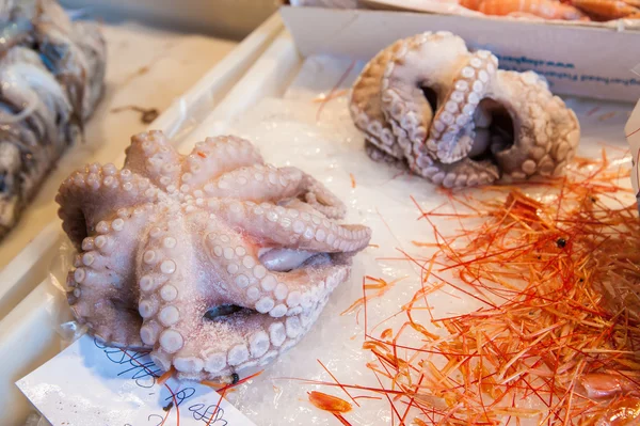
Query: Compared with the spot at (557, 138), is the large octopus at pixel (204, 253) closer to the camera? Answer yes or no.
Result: Yes
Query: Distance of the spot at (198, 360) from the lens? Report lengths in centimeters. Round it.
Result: 48 centimeters
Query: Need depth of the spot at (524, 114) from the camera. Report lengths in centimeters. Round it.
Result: 63 centimeters
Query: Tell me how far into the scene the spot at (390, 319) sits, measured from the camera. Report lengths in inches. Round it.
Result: 22 inches
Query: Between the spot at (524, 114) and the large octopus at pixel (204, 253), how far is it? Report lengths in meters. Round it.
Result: 0.29 meters
